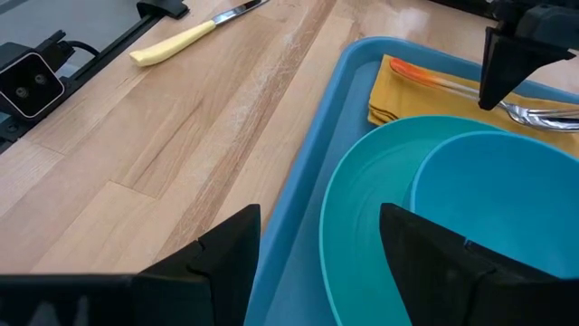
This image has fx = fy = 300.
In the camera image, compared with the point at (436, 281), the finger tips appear higher.
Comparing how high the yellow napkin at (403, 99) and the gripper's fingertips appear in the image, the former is higher.
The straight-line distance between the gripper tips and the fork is 0.339 m.
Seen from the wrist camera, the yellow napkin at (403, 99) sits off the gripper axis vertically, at 0.012 m up.
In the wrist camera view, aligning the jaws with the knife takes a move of 0.153 m to the left and 0.056 m up.
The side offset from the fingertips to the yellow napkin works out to 0.110 m to the right.
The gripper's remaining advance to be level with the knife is 0.230 m.
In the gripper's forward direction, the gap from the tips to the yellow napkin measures 0.223 m.
